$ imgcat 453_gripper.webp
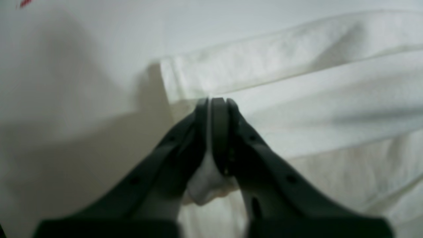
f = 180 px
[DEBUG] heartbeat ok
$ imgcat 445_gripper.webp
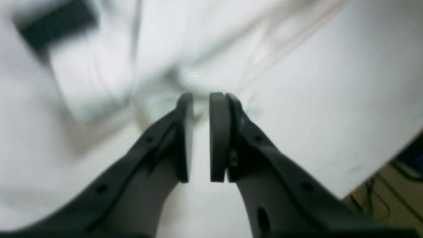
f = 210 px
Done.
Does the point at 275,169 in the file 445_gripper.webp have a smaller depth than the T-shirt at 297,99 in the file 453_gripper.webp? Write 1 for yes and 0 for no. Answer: 1
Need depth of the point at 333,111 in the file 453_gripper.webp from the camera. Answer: 16.3 centimetres
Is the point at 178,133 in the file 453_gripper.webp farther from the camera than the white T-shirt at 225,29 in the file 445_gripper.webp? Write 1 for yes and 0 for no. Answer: 0
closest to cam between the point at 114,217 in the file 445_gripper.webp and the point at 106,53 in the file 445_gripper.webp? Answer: The point at 114,217 in the file 445_gripper.webp
